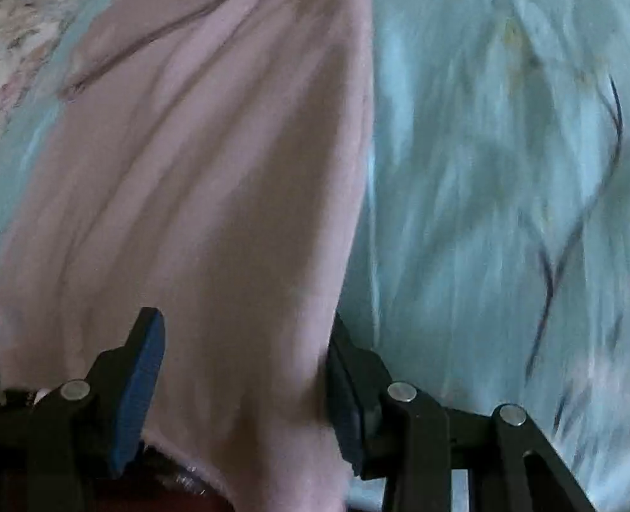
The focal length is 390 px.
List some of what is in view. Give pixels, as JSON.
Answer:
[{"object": "turquoise bedspread", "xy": [558, 130]}]

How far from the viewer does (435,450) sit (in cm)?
7.2

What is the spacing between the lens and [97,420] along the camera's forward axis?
71 mm

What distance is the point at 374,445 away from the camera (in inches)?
3.15

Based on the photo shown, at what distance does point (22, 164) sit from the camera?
0.462 meters

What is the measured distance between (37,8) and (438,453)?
1.093m

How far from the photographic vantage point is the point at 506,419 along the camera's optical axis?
0.281 feet

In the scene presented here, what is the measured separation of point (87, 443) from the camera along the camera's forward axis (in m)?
0.065

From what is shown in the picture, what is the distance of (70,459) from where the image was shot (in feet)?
0.187

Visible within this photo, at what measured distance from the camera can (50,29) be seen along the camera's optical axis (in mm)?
614

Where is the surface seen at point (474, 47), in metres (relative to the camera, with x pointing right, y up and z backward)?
(0.081, 0.095, -0.156)

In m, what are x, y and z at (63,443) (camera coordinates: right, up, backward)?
(-0.048, -0.040, -0.060)
